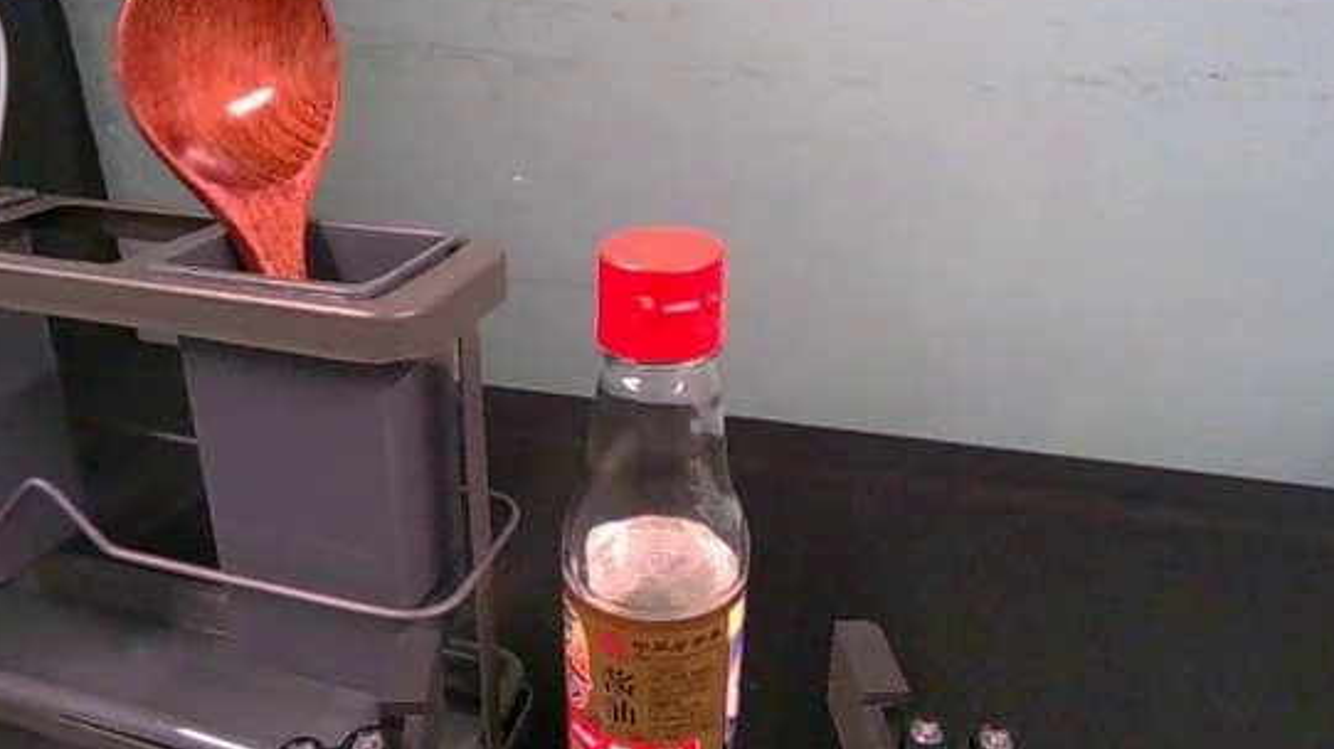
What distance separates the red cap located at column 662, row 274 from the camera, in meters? 0.204 m
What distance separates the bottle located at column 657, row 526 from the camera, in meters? 0.225 m
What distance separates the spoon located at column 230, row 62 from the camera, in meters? 0.260 m
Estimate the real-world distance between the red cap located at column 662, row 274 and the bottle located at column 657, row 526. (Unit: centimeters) 6.2 cm
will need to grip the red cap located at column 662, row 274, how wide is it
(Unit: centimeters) 2.7 cm
